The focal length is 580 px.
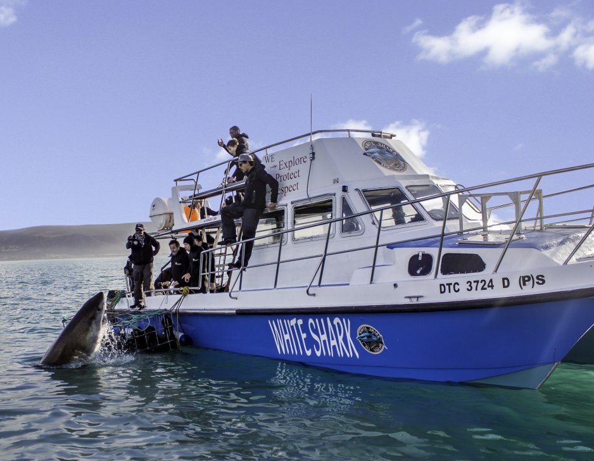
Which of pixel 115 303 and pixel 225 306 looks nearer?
pixel 225 306

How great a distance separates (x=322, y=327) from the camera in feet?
24.7

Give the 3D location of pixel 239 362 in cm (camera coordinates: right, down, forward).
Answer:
(-87, 197, 863)

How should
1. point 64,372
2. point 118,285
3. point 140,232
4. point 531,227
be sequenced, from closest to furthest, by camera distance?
point 531,227 < point 64,372 < point 140,232 < point 118,285

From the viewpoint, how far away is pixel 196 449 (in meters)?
5.27

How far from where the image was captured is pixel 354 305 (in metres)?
7.02

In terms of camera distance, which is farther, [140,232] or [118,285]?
[118,285]

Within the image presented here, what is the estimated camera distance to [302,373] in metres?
7.69

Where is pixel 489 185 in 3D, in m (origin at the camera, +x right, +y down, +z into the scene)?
(2.02, -0.47, 6.09)

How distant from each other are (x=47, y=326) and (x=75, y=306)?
20.7ft

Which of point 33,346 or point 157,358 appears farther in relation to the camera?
point 33,346

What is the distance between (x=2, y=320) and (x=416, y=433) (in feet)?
48.0

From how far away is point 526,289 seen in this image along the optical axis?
592 cm

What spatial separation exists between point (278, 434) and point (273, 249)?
376cm

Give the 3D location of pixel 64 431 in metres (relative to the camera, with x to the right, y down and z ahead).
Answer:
(-2.39, 2.07, 5.93)

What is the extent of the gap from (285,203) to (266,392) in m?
2.95

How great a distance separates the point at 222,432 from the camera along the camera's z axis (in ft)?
18.7

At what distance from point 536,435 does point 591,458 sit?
0.54m

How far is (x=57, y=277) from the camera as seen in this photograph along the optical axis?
4966 cm

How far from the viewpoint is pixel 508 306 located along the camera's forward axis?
6022 millimetres

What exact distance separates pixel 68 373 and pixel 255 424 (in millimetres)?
4034

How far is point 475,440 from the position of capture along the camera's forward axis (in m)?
5.28

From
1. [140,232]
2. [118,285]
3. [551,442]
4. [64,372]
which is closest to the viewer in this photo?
[551,442]
